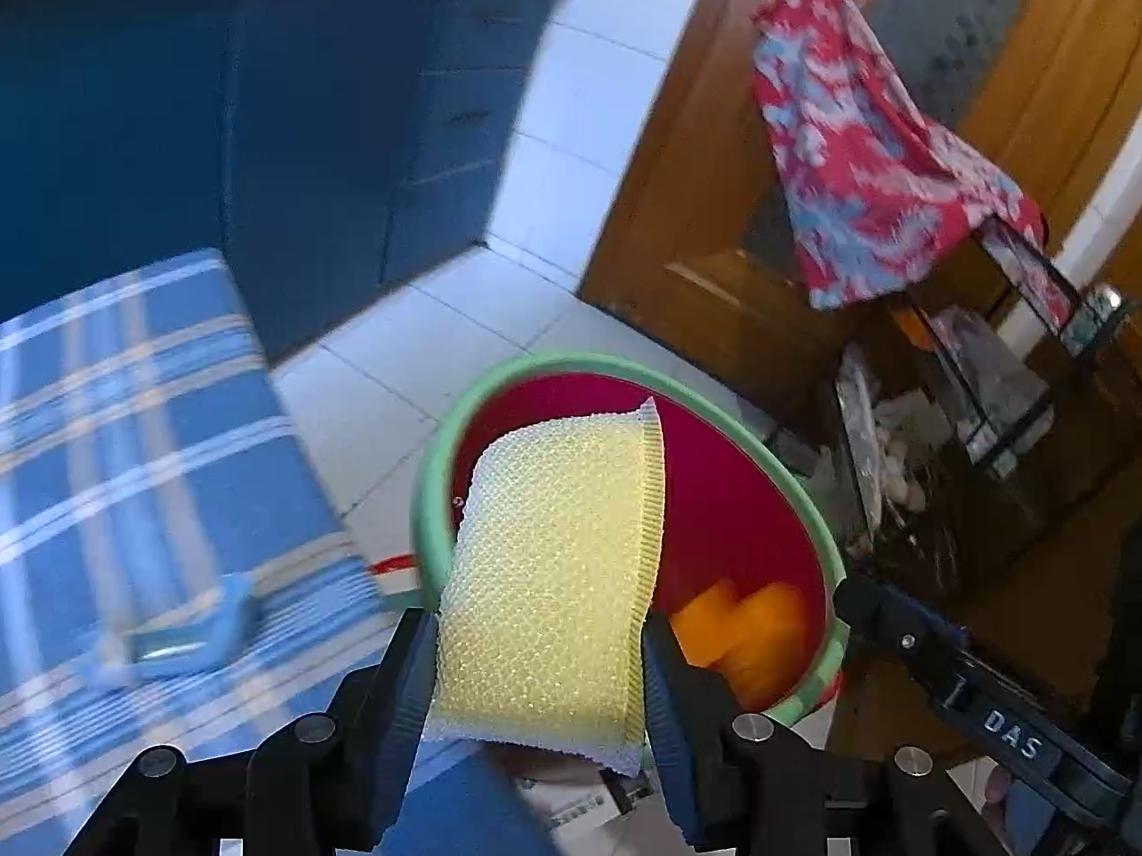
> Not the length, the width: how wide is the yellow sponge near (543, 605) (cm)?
Roughly 4.8 centimeters.
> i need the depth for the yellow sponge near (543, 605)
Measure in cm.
The depth is 12.1 centimeters.
